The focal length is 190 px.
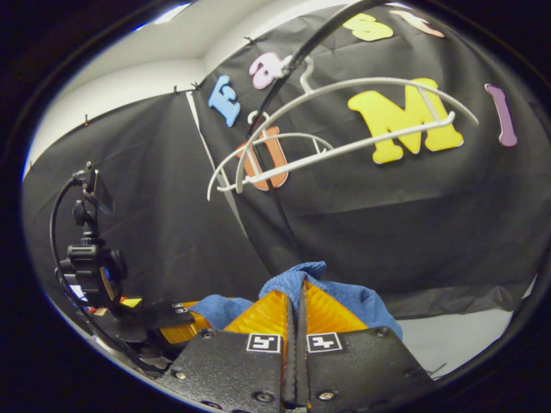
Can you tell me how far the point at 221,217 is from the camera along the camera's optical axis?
40.24 inches

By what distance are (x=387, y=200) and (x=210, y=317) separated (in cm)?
65.3

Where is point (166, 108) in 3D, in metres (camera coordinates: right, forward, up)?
(-0.721, 0.859, 0.710)

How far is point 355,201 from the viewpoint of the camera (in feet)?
2.11

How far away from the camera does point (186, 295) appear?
34.85 inches

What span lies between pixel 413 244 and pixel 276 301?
713 millimetres

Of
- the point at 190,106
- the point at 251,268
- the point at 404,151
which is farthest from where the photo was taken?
the point at 251,268

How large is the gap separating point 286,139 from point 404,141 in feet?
1.51

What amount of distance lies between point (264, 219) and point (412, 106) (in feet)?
2.85

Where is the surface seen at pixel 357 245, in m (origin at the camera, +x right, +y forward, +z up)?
(0.342, 0.696, -0.187)

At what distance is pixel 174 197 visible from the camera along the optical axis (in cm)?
100.2

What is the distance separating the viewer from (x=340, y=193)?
666 millimetres

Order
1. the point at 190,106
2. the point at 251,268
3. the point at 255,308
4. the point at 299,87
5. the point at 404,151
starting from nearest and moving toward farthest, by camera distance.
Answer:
the point at 255,308, the point at 404,151, the point at 299,87, the point at 190,106, the point at 251,268

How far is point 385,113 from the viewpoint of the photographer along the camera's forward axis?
0.46 metres

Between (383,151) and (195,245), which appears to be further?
(195,245)

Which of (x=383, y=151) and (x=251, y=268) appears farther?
(x=251, y=268)

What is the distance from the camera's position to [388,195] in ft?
1.86

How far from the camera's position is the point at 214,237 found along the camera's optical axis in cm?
109.4

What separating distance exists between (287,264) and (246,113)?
906 millimetres

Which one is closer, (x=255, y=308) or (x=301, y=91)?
(x=255, y=308)

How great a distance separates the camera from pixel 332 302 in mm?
102

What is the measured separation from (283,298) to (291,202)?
691 millimetres

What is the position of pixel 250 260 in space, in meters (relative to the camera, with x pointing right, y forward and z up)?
(-0.158, 1.074, -0.370)
